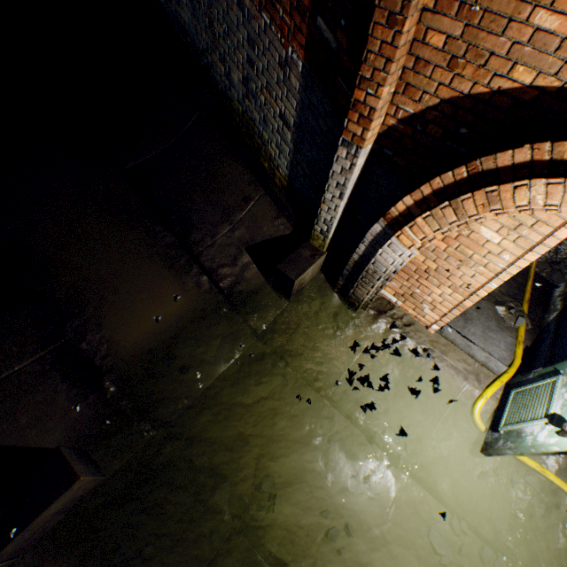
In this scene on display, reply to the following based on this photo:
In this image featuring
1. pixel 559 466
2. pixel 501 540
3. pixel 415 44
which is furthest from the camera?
pixel 559 466

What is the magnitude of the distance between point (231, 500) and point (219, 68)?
16.7 ft

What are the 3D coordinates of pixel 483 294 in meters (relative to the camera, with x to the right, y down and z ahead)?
(2.23, 0.12, 3.16)

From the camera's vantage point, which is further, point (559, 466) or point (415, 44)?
point (559, 466)

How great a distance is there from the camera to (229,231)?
4105 mm

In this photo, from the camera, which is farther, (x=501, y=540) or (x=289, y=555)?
(x=501, y=540)

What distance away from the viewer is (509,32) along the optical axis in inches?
67.6

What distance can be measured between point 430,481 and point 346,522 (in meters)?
1.08

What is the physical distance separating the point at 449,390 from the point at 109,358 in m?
4.21

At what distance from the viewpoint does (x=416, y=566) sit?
296 centimetres

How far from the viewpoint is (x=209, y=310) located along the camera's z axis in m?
3.88

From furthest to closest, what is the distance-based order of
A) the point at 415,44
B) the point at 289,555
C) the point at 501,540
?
1. the point at 501,540
2. the point at 289,555
3. the point at 415,44

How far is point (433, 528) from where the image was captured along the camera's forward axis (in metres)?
3.12

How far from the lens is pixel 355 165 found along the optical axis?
287 cm

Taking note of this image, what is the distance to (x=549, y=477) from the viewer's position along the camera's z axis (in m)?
3.23

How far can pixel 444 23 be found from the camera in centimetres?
189

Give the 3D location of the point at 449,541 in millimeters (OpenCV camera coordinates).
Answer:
(1824, 2836, 3113)

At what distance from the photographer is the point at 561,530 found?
3160 millimetres

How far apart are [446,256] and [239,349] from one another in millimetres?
2851

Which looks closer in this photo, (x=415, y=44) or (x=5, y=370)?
(x=415, y=44)

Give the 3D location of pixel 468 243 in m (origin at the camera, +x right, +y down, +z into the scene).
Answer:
(1.94, -0.42, 2.97)

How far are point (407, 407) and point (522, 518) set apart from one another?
153 centimetres

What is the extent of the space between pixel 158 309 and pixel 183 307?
311 millimetres
